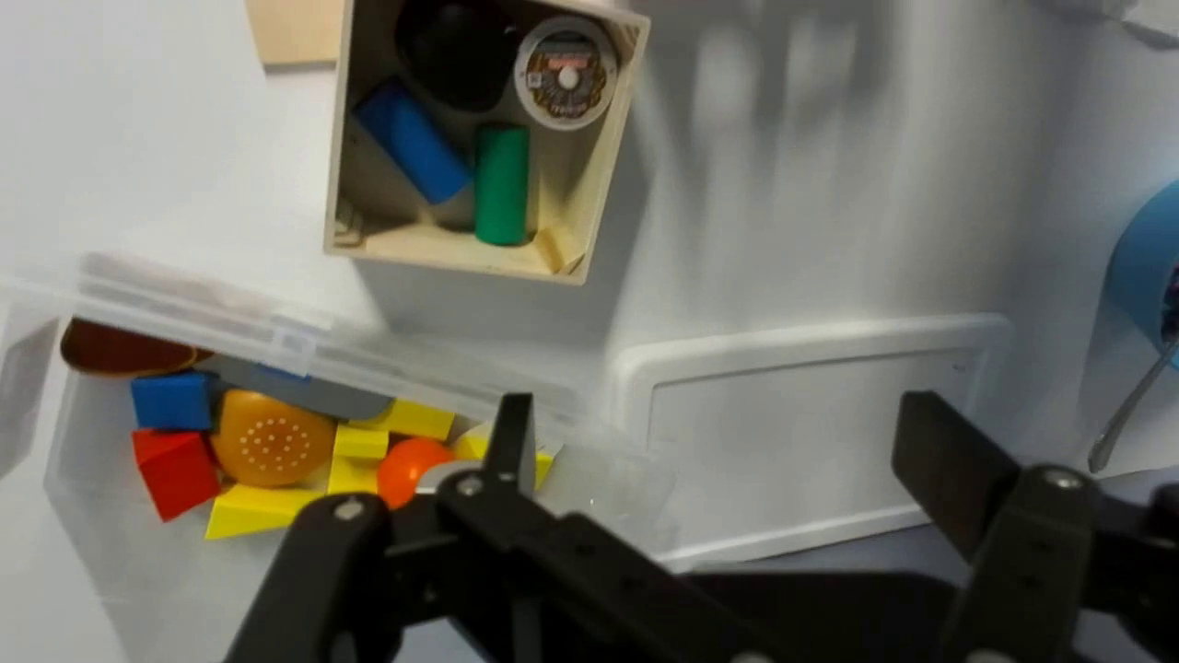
Q1. How long is the red block at pixel column 173, row 461, measured along its longest visible side?
A1. Around 4.7 cm long.

Q2. longest dimension the green cylinder at pixel column 501, row 139
A2. 6.4 cm, roughly.

Q3. Compute the norm of the vector from the green cylinder at pixel column 501, row 139 to the red block at pixel column 173, row 461.
A3. It's about 25.0 cm.

Q4. How wide is the green cylinder at pixel column 501, row 139, for grasping purposes?
A4. Around 2.8 cm across.

